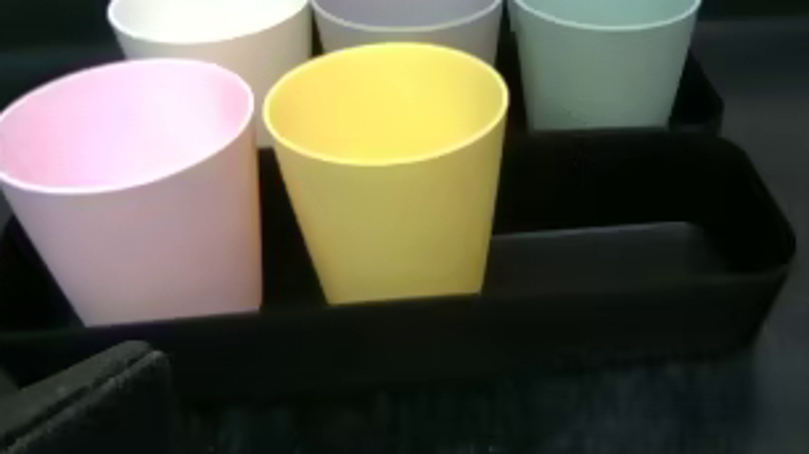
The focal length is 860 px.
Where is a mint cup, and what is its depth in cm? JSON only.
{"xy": [604, 3], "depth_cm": 41.3}
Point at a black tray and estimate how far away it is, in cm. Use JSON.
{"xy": [646, 241], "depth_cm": 35.7}
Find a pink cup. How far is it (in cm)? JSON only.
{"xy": [117, 151], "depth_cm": 30.9}
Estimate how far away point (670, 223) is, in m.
0.367
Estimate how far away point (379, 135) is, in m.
0.327
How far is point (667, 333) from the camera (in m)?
0.298
